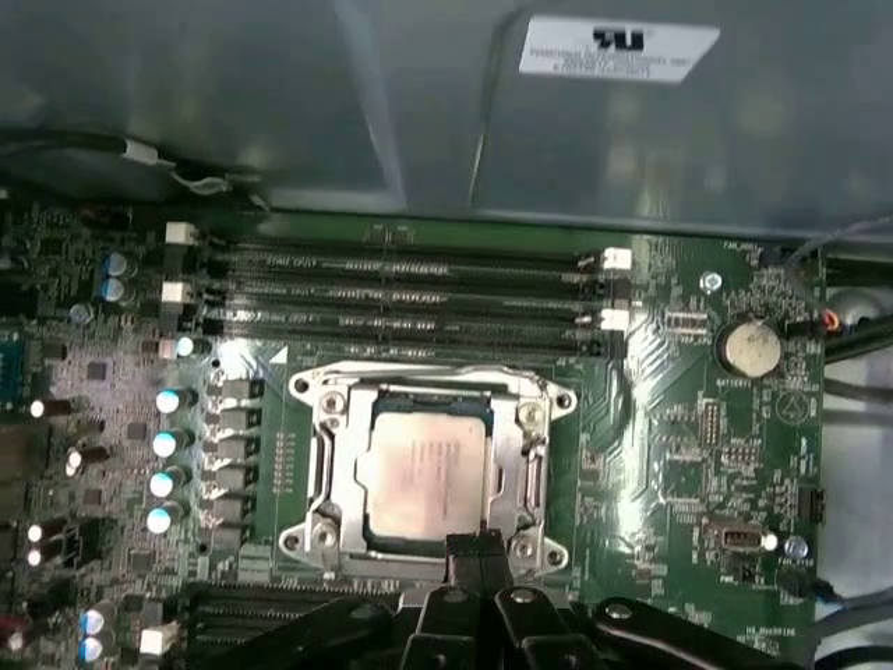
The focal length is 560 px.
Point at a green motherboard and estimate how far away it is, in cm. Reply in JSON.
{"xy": [670, 434], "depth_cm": 20.0}
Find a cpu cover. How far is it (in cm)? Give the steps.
Pixel: (529, 479)
Endpoints: (308, 466), (545, 476)
Apparent size = √((545 - 308)² + (476 - 466)²) = 237 px
True size ≈ 8.3 cm
Distance = focal length · true size / apparent size = 560 · 8.3 / 237 = 19.6 cm
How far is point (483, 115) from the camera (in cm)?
12.1
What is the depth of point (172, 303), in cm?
18.3
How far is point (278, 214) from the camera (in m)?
0.201
